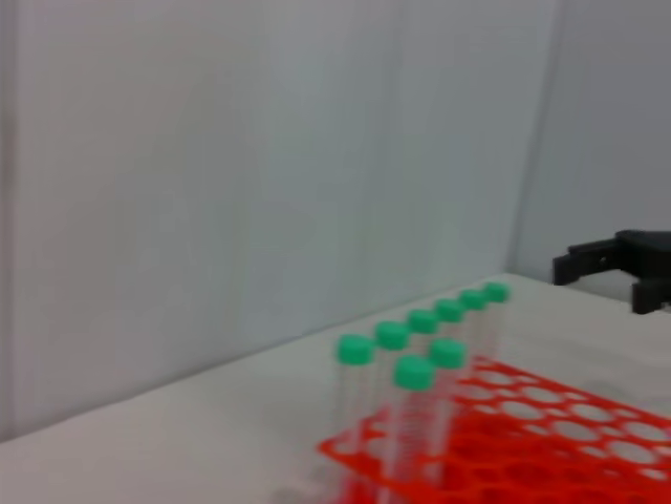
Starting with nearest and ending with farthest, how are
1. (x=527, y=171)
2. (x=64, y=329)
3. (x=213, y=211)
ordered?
(x=64, y=329) → (x=213, y=211) → (x=527, y=171)

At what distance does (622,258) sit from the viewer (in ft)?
1.719

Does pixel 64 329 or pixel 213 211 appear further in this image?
pixel 213 211

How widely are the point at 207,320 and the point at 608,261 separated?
341 millimetres

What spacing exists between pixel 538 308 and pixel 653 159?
25.1cm

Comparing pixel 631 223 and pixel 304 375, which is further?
pixel 631 223

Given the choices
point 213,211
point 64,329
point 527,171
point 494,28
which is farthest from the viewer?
point 527,171

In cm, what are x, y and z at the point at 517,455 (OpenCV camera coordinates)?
(11.3, 12.0, 38.5)

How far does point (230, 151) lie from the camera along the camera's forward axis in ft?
1.733

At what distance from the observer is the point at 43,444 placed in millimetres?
438

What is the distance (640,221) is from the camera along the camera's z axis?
0.874m

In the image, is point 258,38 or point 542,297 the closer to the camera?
point 258,38

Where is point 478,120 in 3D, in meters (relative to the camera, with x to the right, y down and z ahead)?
(0.191, -0.171, 0.814)

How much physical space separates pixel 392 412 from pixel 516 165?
0.664 metres

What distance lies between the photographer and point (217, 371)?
1.863 ft

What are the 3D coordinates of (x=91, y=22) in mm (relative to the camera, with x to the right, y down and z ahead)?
(-153, -150, 418)

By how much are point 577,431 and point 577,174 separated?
0.543m

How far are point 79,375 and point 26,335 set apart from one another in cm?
5.5

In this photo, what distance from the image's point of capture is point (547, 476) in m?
0.368

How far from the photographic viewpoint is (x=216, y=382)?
54.8 cm

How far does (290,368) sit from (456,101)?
15.19 inches

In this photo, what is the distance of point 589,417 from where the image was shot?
1.718ft

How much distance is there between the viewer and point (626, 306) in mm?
885
